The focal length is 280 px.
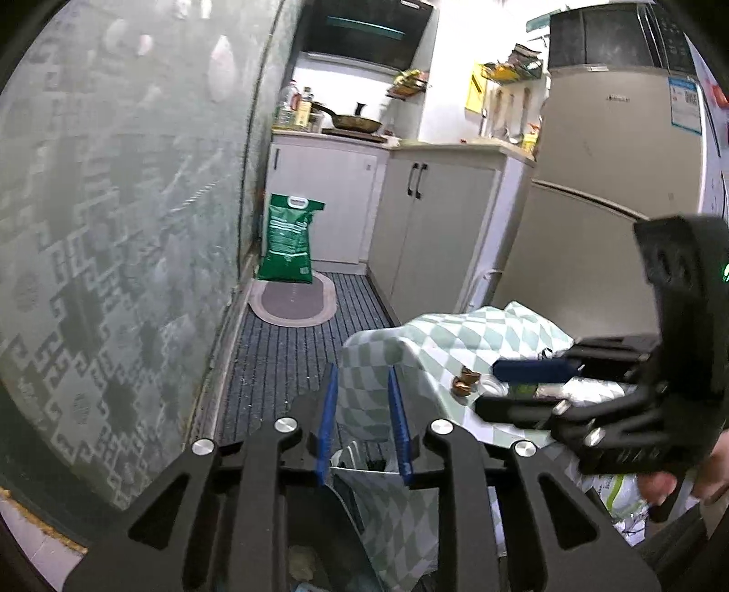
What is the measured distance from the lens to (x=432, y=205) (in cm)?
84.5

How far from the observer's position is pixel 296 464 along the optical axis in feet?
0.222

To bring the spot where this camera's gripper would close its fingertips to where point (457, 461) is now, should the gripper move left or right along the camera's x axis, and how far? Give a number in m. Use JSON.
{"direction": "right", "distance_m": 0.025}

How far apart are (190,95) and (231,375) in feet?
2.343

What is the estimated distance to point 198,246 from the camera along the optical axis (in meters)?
0.486

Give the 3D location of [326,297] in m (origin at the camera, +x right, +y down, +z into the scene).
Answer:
(-0.159, -0.019, 1.275)

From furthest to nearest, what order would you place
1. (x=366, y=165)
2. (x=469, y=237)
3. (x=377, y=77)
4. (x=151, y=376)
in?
(x=377, y=77), (x=366, y=165), (x=469, y=237), (x=151, y=376)

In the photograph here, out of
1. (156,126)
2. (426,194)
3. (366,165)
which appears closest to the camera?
(156,126)

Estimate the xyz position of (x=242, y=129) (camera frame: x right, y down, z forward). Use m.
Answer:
(-0.344, -0.499, 0.644)

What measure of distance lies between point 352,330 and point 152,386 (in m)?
0.828

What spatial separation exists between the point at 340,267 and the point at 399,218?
1.700 ft

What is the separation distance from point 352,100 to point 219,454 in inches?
76.36

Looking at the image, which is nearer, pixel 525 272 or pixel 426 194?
pixel 525 272

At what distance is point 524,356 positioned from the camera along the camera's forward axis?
30.5 centimetres

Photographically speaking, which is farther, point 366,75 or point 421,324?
point 366,75

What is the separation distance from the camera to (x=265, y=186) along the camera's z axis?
124.1 cm

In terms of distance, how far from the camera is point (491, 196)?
56.9cm

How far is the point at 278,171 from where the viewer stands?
3.982ft

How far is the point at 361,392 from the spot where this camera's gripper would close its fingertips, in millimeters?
230

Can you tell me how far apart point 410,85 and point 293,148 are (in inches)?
28.97

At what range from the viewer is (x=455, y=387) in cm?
21.6

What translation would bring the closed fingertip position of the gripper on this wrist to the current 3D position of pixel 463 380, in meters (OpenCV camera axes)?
(0.089, 0.034, 0.096)

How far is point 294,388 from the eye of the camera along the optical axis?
767 millimetres

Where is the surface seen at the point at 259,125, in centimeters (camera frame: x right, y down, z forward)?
(-46.1, -79.8, 102.3)

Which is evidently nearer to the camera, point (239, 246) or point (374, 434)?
point (374, 434)

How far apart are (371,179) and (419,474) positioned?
1.422 meters

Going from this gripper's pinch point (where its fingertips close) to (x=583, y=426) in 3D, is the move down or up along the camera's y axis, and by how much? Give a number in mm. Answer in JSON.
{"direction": "down", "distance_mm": 17}
